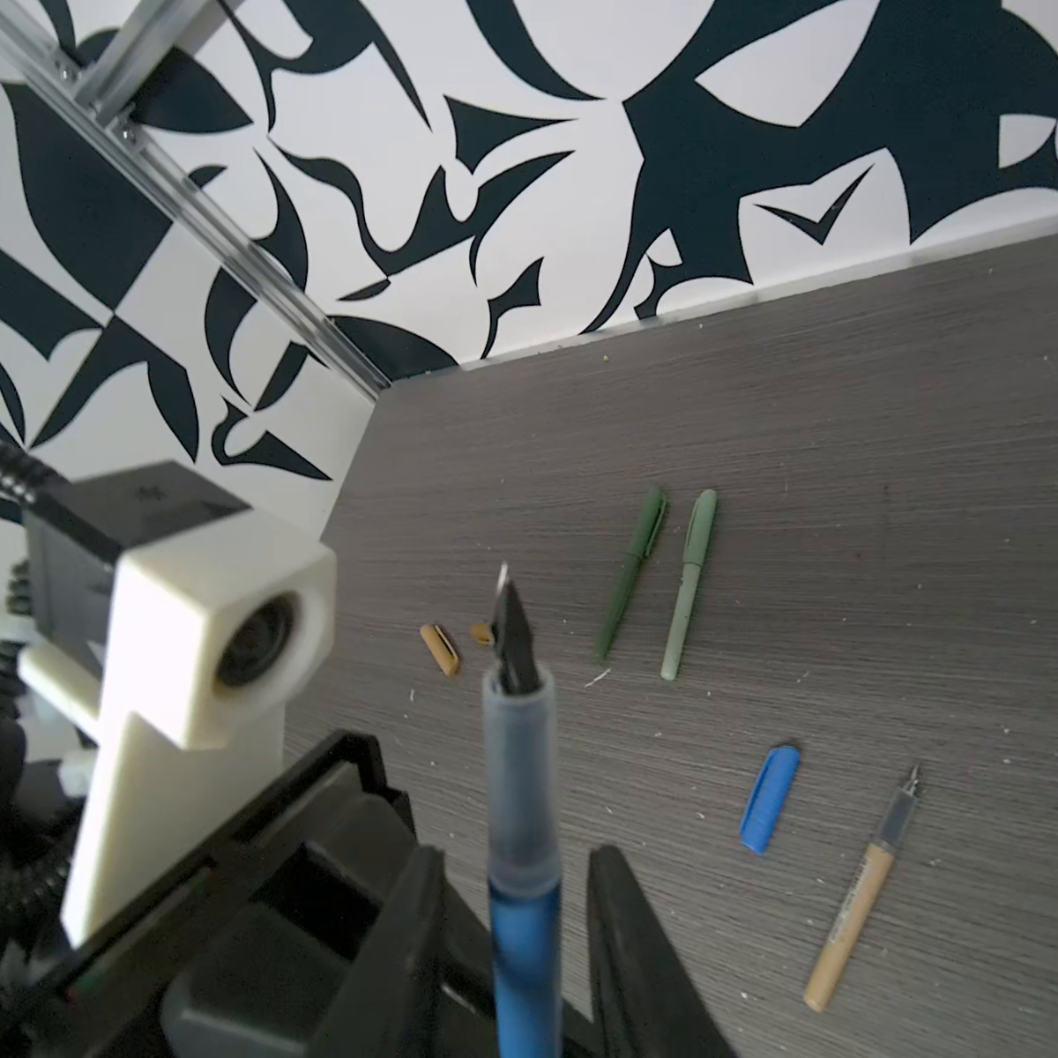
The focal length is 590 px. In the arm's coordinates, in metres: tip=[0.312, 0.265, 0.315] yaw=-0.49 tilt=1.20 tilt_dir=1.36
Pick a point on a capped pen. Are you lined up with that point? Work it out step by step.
Capped pen: at (630, 571)
Going straight down, the gripper lands at: (862, 963)
Error right in the image ≈ -0.085 m
Error up in the image ≈ 0.238 m
Image right, in the arm's axes = (cos(yaw), sin(yaw)) = (cos(-0.49), sin(-0.49)) = (0.882, -0.471)
Image up, in the arm's axes = (-sin(yaw), cos(yaw)) = (0.471, 0.882)
Move = error right · image right + error up · image up = -0.085 · (0.882, -0.471) + 0.238 · (0.471, 0.882) = (0.037, 0.250) m
New position = tip + move = (0.312, 0.265) + (0.037, 0.250) = (0.349, 0.515) m
Distance to move = √(0.037² + 0.250²) = 0.253 m
Lined up (within 0.02 m)? 0.253 ≥ 0.02, so no
